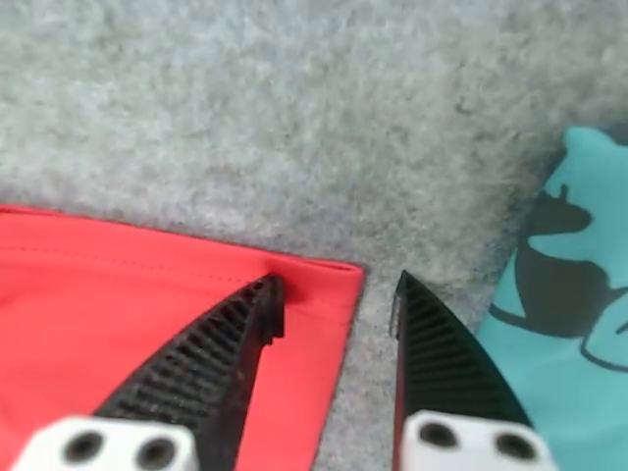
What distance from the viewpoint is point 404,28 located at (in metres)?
0.093

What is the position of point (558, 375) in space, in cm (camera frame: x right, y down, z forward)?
(6.3, 3.6, 11.2)

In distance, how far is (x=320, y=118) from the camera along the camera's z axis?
102 mm

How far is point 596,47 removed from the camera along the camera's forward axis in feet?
0.305

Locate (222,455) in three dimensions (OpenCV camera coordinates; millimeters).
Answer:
(-17, 43, 86)

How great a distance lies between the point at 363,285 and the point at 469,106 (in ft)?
0.173

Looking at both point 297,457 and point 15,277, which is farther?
point 297,457

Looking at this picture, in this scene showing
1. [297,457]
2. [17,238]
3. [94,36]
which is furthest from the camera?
[297,457]

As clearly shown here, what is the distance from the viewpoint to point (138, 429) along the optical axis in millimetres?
75

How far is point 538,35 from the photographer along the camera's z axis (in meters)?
0.092

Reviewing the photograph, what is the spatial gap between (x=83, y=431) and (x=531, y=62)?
111 millimetres

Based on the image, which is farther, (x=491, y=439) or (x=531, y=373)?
(x=531, y=373)

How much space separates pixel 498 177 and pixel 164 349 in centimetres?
8.6

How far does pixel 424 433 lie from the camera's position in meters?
0.076

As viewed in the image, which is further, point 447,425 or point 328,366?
point 328,366

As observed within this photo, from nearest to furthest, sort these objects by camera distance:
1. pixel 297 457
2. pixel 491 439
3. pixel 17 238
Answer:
pixel 491 439 < pixel 17 238 < pixel 297 457

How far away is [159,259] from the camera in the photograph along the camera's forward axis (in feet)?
0.395

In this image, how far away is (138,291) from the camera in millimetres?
126

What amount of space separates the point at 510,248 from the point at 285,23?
7.8cm

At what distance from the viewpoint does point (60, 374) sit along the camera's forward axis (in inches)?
5.58

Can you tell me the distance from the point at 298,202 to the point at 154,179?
0.119ft

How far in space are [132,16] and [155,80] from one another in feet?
0.044

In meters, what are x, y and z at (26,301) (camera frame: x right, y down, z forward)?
(-0.081, 0.021, 0.129)
